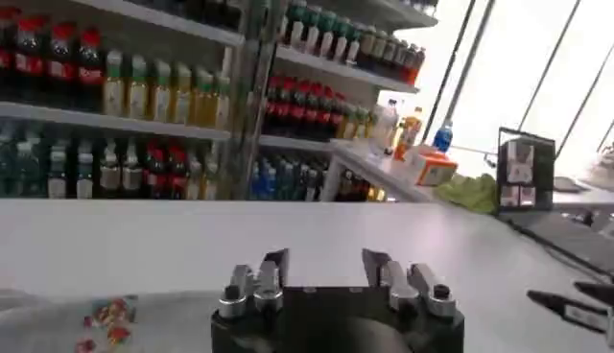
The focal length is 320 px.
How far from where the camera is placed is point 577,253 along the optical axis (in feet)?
2.43

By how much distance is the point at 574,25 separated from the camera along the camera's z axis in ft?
9.07

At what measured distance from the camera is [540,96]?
2.95m

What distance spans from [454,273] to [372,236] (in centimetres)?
14.4

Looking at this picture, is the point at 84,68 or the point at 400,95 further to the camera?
the point at 400,95

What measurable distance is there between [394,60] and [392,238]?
4.046ft

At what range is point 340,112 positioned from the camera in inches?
58.74

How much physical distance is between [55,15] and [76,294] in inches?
50.80

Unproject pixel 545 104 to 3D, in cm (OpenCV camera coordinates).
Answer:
(228.0, -73.5, 301.4)

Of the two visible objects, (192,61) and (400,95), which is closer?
(192,61)

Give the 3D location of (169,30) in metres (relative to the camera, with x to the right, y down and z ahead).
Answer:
(-0.587, -0.637, 1.331)

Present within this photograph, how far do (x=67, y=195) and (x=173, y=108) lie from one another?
461mm

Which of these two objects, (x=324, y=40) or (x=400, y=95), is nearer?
(x=324, y=40)

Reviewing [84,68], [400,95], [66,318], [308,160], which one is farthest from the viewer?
[400,95]

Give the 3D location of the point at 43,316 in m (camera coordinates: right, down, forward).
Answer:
(-0.220, 0.113, 0.261)

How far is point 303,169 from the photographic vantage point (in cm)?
150.3

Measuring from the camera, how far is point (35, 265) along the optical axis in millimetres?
308

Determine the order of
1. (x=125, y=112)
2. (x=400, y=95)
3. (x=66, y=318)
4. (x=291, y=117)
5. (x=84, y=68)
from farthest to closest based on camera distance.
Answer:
(x=400, y=95)
(x=291, y=117)
(x=125, y=112)
(x=84, y=68)
(x=66, y=318)

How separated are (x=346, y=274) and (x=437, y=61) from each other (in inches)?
97.14

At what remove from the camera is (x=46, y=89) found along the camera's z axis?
3.142 ft

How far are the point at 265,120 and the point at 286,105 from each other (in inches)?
4.30

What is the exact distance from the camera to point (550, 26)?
269.8 cm

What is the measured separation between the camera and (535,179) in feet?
3.27
